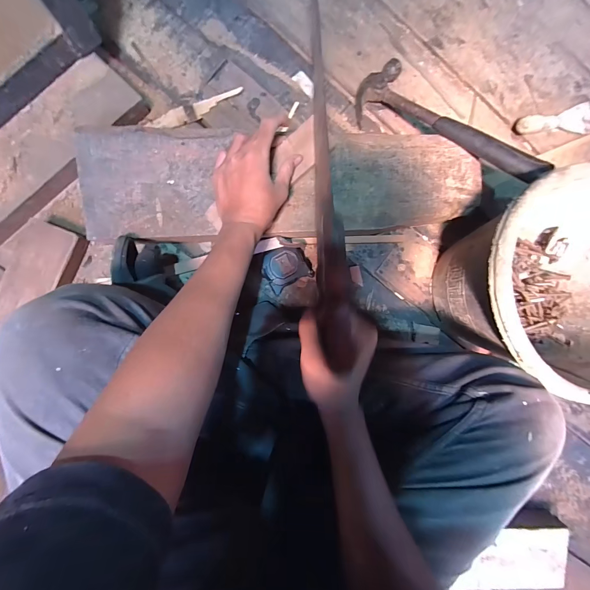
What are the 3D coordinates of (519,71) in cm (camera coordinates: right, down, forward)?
(42.0, -41.8, 55.3)

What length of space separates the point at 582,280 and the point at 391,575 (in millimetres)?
509

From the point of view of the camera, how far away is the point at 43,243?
41.1 centimetres

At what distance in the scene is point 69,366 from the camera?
0.789 feet

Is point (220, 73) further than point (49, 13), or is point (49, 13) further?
point (220, 73)

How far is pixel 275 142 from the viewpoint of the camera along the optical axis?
390 mm

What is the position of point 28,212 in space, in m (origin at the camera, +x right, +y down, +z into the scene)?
(-0.385, -0.120, 0.426)

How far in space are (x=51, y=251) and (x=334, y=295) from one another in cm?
40.5

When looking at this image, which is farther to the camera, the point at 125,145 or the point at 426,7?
the point at 426,7

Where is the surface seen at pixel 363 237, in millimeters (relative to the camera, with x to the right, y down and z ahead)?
(119, -99, 512)

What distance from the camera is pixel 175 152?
1.281 ft

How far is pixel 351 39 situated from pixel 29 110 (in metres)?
0.510

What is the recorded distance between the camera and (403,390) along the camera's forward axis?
0.354 m

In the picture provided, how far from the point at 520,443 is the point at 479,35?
67.7cm

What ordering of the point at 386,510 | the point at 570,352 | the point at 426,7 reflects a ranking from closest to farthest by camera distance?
1. the point at 386,510
2. the point at 570,352
3. the point at 426,7

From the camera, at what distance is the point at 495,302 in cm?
33.4

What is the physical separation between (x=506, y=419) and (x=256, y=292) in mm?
365

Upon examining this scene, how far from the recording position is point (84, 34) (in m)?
0.388

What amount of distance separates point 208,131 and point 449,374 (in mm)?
437

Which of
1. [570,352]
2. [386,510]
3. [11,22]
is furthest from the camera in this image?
[570,352]

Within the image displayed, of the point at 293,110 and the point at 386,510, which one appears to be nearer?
the point at 386,510

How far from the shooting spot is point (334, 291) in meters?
0.279

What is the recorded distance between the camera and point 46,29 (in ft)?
1.201
